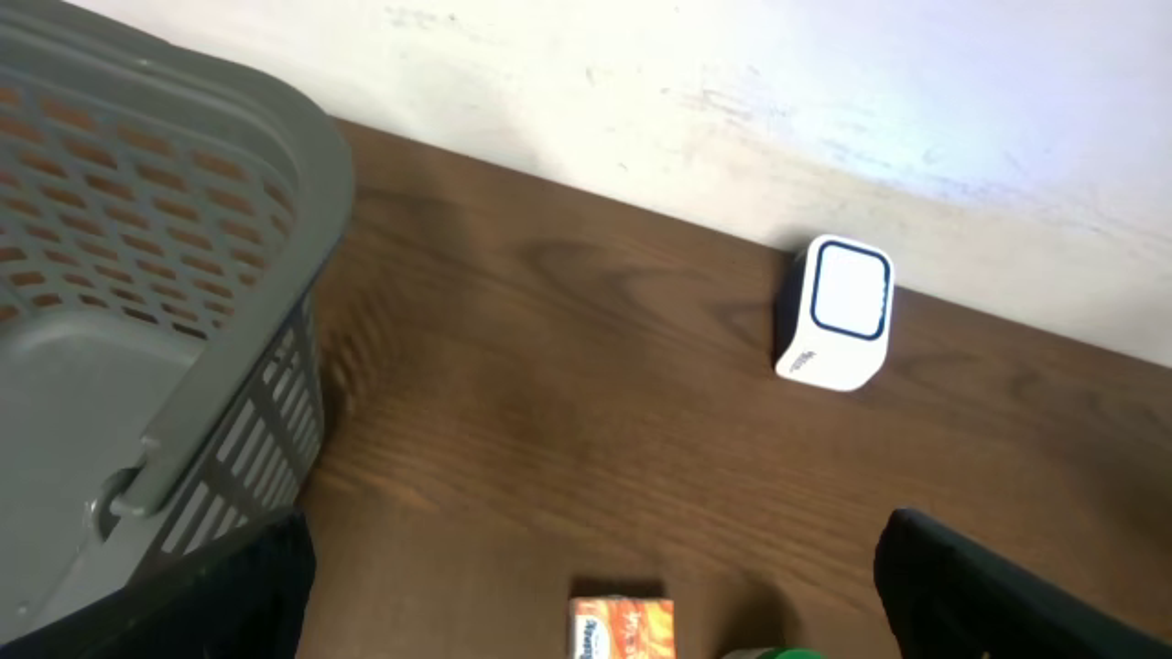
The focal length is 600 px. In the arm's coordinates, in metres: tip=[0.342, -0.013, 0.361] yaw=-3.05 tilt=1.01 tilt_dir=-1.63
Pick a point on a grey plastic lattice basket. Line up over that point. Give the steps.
Grey plastic lattice basket: pixel (176, 182)
Spot straight below the gripper: (461, 649)
Offset right in the image ≈ -0.187 m
Offset up in the image ≈ 0.209 m
Image right, in the arm's axes = (cos(yaw), sin(yaw)) = (cos(-3.05), sin(-3.05)) = (-0.996, -0.091)
Image up, in the arm's axes = (-sin(yaw), cos(yaw)) = (0.091, -0.996)
Move = offset right · image right + offset up · image up = -0.187 · (-0.996, -0.091) + 0.209 · (0.091, -0.996) = (0.205, -0.191) m
New position = tip + move = (0.342, -0.013) + (0.205, -0.191) = (0.547, -0.204) m
Length of the move = √(0.205² + (-0.191)²) = 0.280 m
Lined up to begin with (within 0.02 m)? 0.280 ≥ 0.02, so no
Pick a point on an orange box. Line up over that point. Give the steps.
Orange box: pixel (619, 628)
Spot straight below the gripper: (461, 649)
Offset right in the image ≈ 0.103 m
Offset up in the image ≈ 0.013 m
Image right, in the arm's axes = (cos(yaw), sin(yaw)) = (cos(-3.05), sin(-3.05)) = (-0.996, -0.091)
Image up, in the arm's axes = (-sin(yaw), cos(yaw)) = (0.091, -0.996)
Move = offset right · image right + offset up · image up = 0.103 · (-0.996, -0.091) + 0.013 · (0.091, -0.996) = (-0.101, -0.022) m
New position = tip + move = (0.342, -0.013) + (-0.101, -0.022) = (0.241, -0.035) m
Length of the move = √((-0.101)² + (-0.022)²) = 0.103 m
Lined up to begin with (within 0.02 m)? 0.103 ≥ 0.02, so no
